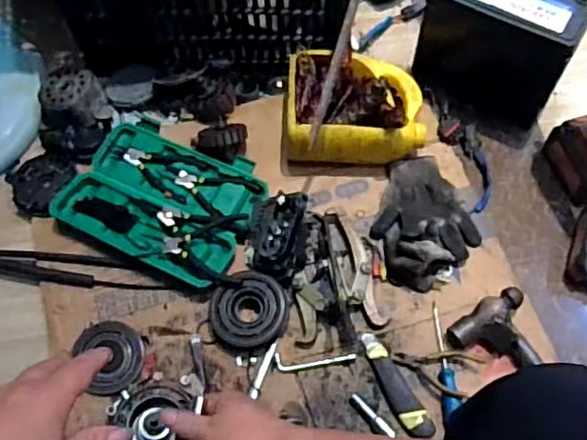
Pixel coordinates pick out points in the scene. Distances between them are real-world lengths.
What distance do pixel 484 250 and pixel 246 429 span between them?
0.557 meters

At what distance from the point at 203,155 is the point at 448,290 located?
0.451 metres

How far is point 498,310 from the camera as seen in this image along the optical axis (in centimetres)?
83.7

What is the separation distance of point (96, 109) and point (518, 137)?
0.726 m

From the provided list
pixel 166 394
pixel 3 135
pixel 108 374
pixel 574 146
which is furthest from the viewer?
pixel 3 135

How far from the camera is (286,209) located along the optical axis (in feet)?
2.861

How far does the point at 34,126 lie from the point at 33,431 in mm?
823

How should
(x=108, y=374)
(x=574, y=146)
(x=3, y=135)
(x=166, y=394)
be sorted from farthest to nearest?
(x=3, y=135)
(x=574, y=146)
(x=108, y=374)
(x=166, y=394)

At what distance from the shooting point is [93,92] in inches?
41.01

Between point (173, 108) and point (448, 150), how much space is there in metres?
0.481

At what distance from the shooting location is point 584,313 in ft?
2.892

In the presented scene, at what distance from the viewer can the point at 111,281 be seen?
90.0 centimetres

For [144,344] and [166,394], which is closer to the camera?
[166,394]

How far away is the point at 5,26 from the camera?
3.917 feet

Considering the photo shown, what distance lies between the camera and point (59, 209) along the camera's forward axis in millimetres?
939

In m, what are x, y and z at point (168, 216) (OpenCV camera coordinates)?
(-0.194, -0.004, 0.926)

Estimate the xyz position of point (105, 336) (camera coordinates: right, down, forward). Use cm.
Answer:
(-27.4, 17.1, 85.9)

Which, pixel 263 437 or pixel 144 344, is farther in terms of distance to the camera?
pixel 144 344

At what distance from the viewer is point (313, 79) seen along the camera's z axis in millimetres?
964

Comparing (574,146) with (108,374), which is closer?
(108,374)

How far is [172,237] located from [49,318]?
218 mm

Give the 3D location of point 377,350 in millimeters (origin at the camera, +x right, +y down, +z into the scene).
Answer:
(121, 187, 840)

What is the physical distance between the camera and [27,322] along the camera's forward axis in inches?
34.85
